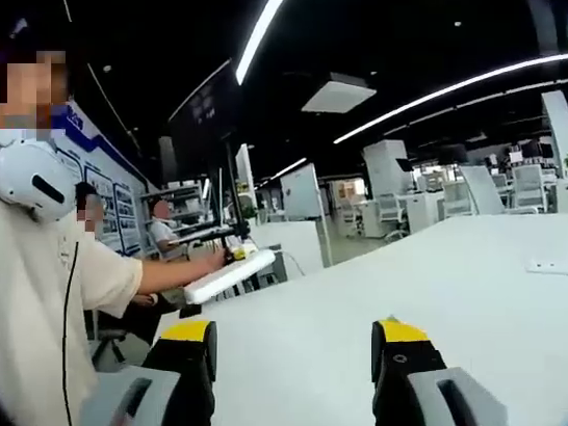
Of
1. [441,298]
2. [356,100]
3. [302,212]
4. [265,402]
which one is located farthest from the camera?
[356,100]

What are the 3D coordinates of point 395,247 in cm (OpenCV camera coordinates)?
(32.9, 10.0, 58.2)

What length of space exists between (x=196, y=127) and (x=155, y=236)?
1.530 metres

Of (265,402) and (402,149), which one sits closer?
(265,402)

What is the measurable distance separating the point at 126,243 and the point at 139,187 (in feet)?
6.562

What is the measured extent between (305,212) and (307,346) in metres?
2.386

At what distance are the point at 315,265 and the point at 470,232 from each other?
5.398 feet

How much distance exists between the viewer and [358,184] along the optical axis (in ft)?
18.575

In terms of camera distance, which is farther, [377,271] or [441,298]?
[377,271]

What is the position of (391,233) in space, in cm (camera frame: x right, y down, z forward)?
(195.4, 35.4, 363.8)

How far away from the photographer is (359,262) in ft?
1.751

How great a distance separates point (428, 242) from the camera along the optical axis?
0.549 metres

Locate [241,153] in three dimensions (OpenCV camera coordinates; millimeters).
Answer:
(-701, -995, 3506)

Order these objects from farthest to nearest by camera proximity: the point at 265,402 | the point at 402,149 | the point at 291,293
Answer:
the point at 402,149 > the point at 291,293 > the point at 265,402

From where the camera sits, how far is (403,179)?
5857mm

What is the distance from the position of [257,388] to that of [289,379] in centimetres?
3.5

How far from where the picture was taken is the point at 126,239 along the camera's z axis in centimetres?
284.9

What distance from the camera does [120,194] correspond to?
2874mm

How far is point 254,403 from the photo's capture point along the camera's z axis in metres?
0.147

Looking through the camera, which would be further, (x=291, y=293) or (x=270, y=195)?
(x=270, y=195)

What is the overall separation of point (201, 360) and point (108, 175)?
138.61 inches

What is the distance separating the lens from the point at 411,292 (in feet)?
0.992

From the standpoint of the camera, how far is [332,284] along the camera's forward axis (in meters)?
0.431
